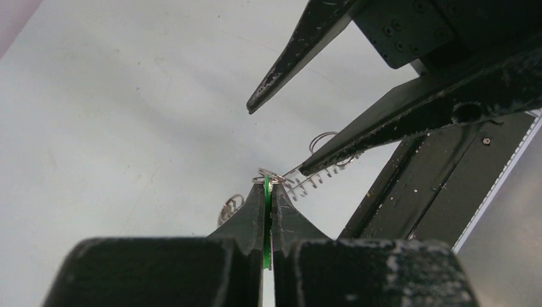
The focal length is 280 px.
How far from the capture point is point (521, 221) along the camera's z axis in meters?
0.40

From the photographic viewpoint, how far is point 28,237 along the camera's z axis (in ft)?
1.58

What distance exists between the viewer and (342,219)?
17.06 inches

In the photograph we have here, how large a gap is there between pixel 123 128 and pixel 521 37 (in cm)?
52.6

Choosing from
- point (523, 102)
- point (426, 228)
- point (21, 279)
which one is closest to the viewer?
point (523, 102)

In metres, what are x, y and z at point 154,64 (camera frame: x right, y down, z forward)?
(-0.213, -0.161, 0.492)

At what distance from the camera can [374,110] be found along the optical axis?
0.445 feet

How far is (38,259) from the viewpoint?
0.48 m

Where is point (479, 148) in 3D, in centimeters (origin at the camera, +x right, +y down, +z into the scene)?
(31.4, -0.9, 41.4)

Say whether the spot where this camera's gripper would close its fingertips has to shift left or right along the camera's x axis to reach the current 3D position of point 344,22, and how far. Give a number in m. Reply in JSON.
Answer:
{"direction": "right", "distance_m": 0.037}

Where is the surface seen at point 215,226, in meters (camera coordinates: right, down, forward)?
(-0.094, 0.119, 0.452)

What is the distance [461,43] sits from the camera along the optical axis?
0.11 m

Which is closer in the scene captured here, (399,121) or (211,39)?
(399,121)

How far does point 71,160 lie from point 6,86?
203mm

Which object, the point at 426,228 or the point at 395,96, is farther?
the point at 426,228

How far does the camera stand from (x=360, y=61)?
0.46 meters

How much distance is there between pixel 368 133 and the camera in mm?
125

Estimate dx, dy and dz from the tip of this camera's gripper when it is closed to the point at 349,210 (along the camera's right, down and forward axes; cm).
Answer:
(12.3, 7.0, 28.4)

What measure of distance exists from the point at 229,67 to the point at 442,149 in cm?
37.1

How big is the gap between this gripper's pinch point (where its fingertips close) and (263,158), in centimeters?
30.7

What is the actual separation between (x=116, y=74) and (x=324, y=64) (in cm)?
37.4

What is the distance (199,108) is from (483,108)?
434 millimetres

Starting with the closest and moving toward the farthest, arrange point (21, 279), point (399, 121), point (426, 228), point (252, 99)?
point (399, 121)
point (252, 99)
point (426, 228)
point (21, 279)

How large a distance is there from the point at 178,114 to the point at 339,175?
0.962ft

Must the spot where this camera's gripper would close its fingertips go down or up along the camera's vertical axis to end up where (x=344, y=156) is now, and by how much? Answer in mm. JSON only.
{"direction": "up", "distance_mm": 18}

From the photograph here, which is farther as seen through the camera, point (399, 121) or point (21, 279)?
point (21, 279)

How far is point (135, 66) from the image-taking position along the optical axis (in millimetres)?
495
